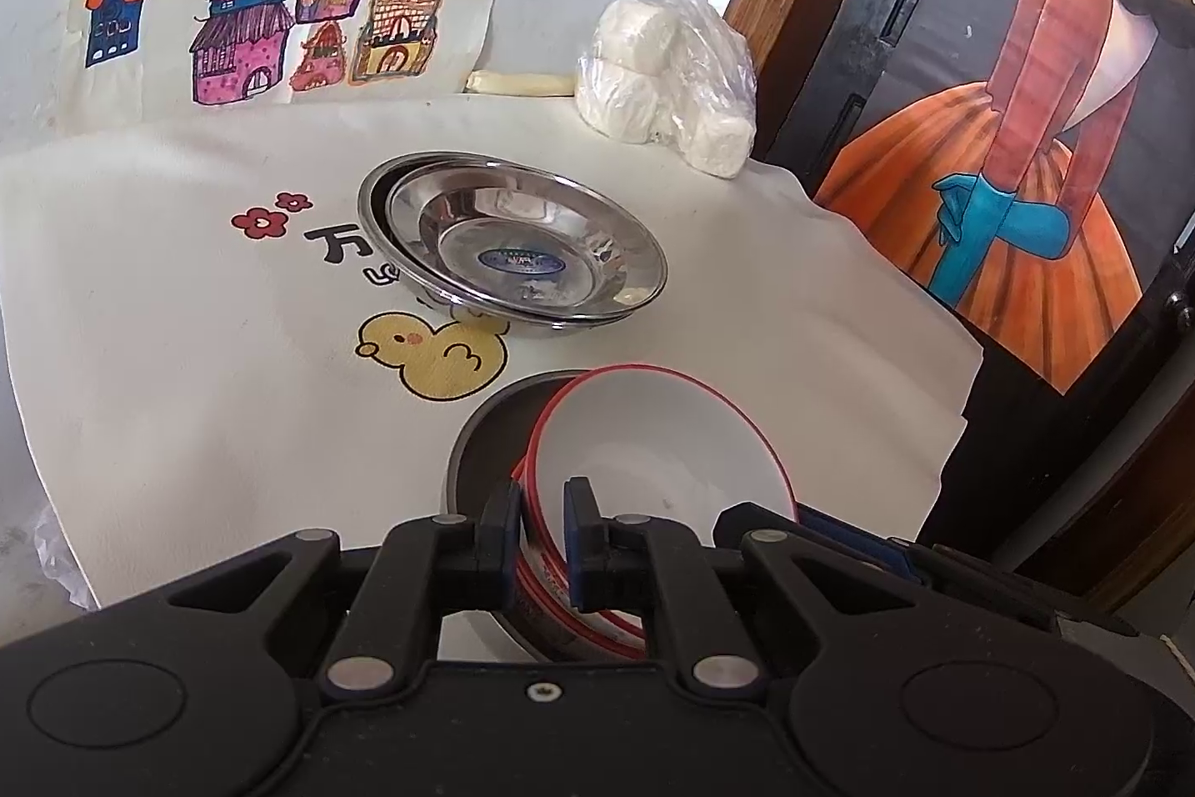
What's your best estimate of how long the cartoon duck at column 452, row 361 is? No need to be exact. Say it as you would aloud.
Seven centimetres.

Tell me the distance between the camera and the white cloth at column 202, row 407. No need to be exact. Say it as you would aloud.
Twenty-one centimetres.

